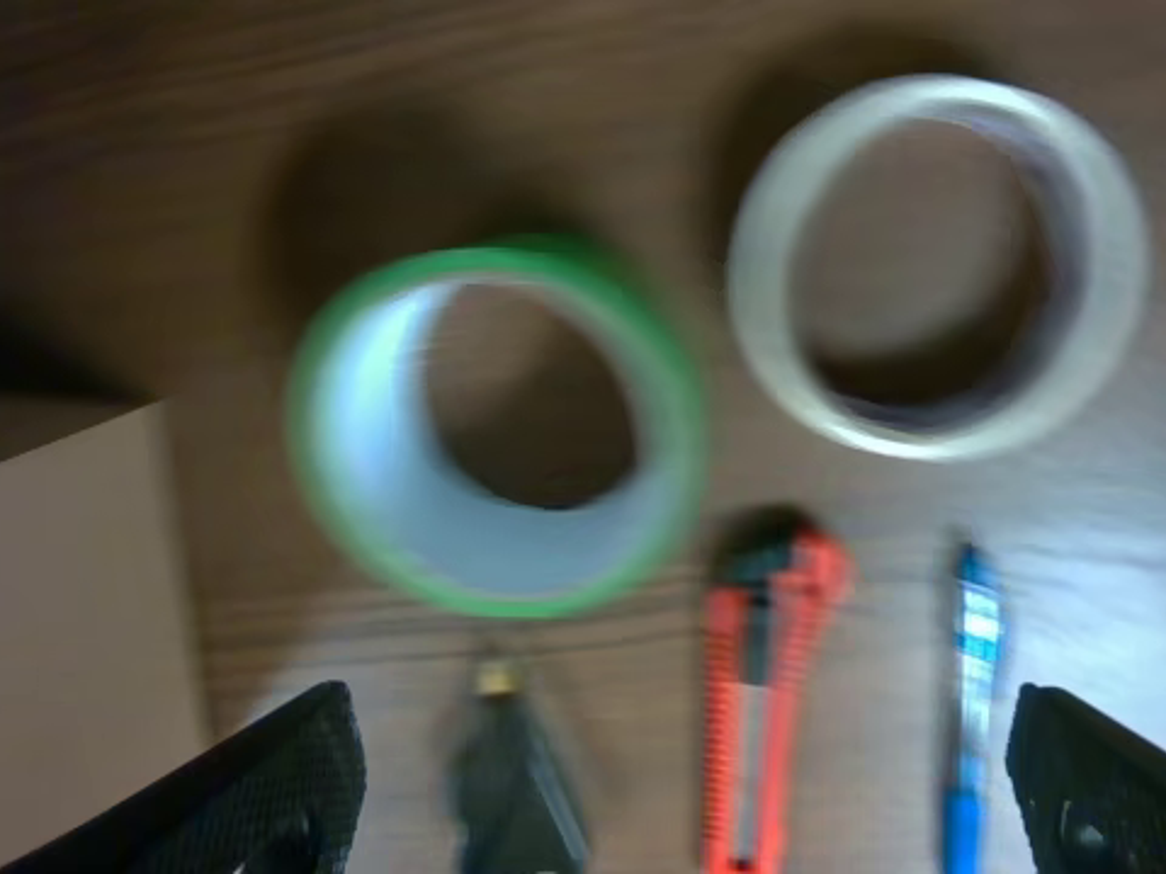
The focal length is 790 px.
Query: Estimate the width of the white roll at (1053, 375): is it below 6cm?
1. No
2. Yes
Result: 1. No
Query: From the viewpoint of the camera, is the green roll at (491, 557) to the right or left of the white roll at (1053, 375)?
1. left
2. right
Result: 1. left
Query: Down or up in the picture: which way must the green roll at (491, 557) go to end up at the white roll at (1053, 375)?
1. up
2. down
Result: 1. up
